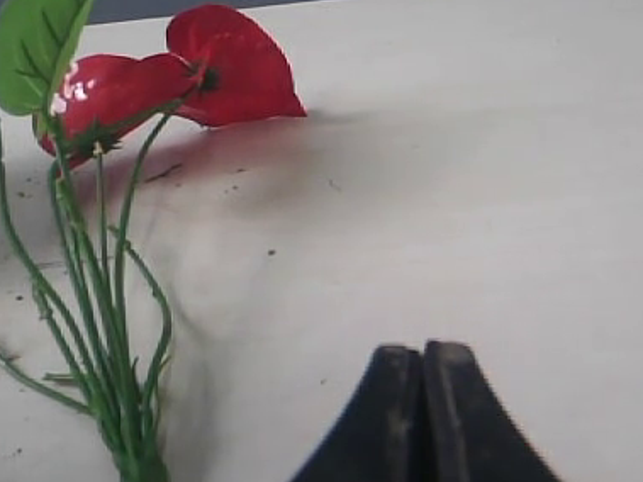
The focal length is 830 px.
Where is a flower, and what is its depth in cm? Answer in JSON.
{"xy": [243, 70], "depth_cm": 52.0}
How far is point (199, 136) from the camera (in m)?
0.555
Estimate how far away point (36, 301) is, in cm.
43.2
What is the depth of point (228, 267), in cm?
44.1
